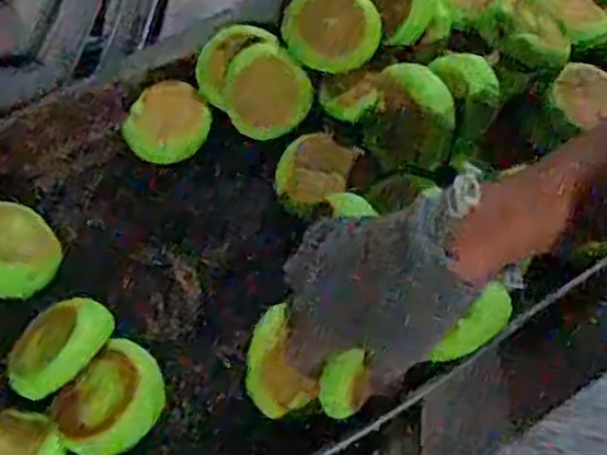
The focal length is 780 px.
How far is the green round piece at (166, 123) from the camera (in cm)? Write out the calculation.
Edges: (122, 123), (211, 122)
Actual size ≈ 8.0 cm
Size in pixels = √((211 - 122)² + (123 - 122)²) = 89 px
Distance from the camera = focal length · actual size / size in pixels = 780 · 8.0 / 89 = 70.1 cm
